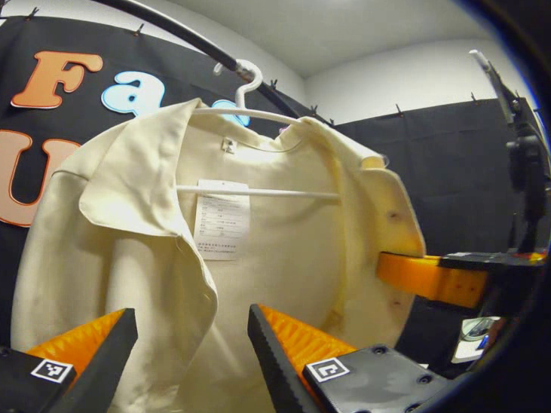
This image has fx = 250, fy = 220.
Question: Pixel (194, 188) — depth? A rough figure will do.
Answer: 21 cm.

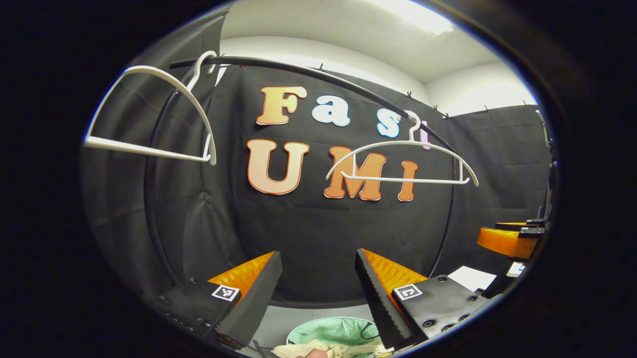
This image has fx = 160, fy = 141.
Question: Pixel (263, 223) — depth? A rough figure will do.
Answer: 73 cm.

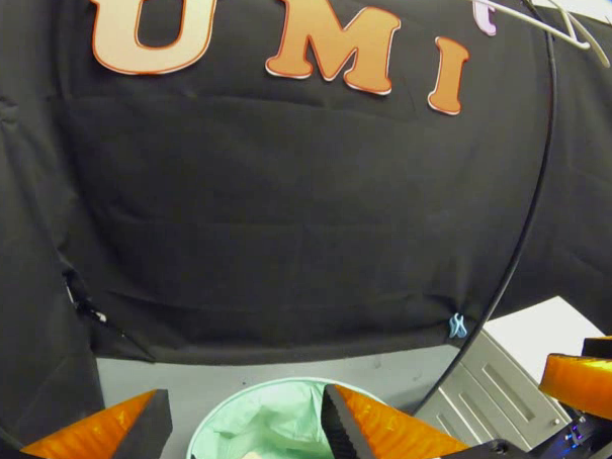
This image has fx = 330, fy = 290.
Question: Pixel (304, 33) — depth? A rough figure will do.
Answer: 61 cm.

